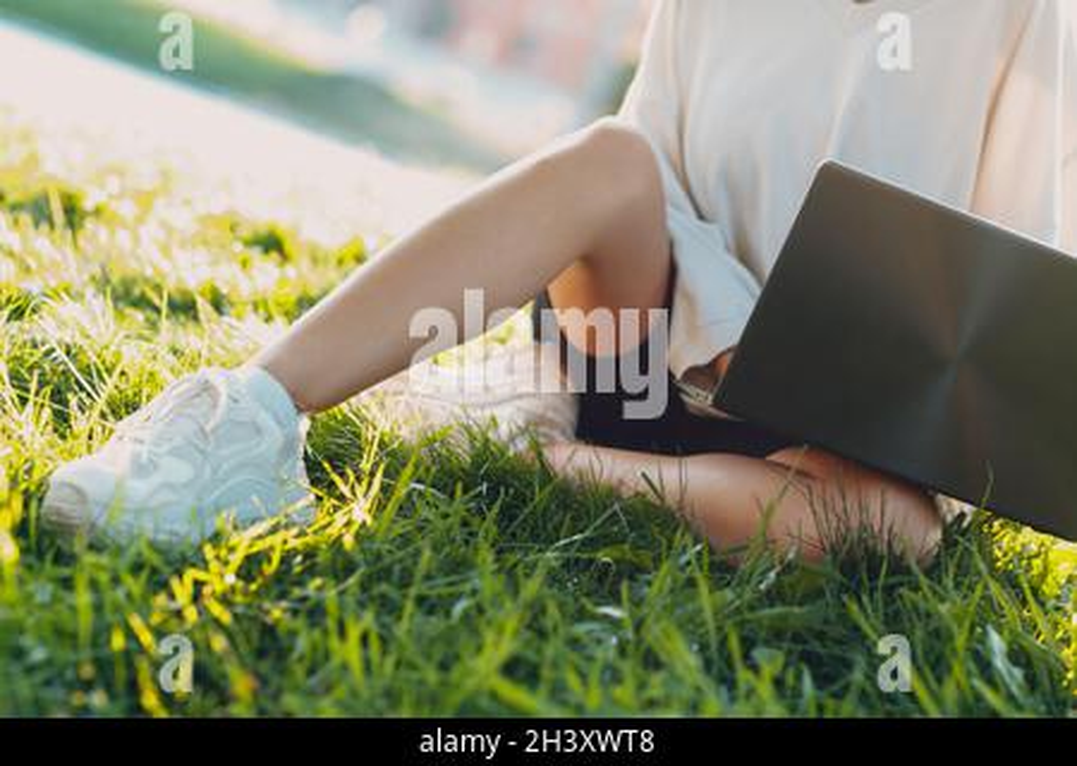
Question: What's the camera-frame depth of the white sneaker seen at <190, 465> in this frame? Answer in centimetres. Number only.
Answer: 192.8

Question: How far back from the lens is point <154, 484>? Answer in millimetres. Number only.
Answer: 1896

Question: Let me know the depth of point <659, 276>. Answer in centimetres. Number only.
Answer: 219.3

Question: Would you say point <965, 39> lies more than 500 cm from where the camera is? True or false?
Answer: False.

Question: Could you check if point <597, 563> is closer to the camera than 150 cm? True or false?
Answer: False.

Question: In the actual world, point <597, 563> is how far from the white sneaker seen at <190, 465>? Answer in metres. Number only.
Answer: 0.376

